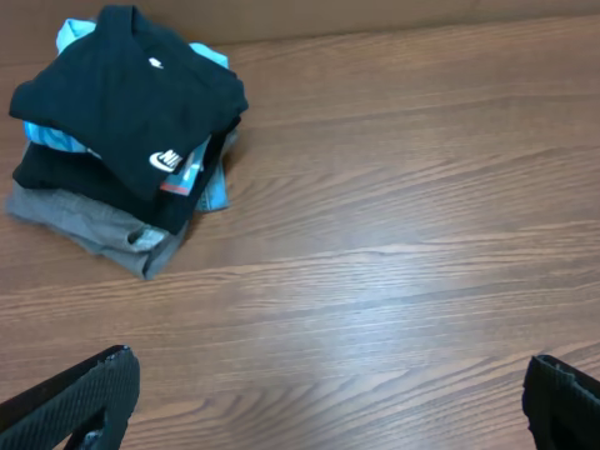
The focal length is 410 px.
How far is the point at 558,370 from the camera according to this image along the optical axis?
78 mm

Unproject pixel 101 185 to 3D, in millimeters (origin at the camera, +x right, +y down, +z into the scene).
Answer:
(-223, -45, 479)

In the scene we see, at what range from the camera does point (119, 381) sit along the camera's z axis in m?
0.092

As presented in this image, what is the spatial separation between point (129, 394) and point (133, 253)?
0.458m

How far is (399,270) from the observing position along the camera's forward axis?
1.772ft

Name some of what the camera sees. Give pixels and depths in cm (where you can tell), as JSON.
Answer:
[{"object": "dark navy-black T-shirt", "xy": [120, 93], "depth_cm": 41.8}, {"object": "grey folded garment", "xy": [90, 225], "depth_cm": 50.2}, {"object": "light blue shirt", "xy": [214, 188]}]

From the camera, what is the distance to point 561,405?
0.076 metres

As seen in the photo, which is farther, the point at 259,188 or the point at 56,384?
the point at 259,188

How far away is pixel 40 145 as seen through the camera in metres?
0.481

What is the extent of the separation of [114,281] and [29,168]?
0.169m

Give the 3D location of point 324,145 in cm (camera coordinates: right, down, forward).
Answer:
(3.8, -11.9, 60.9)

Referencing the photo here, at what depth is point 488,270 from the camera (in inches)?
21.02

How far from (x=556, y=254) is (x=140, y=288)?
568mm

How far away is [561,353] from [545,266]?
11.4cm

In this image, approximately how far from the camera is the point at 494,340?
1.651ft

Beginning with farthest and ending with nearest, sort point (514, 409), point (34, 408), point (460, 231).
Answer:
point (460, 231)
point (514, 409)
point (34, 408)

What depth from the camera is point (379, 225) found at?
22.16 inches

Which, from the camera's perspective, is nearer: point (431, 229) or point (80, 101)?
point (80, 101)
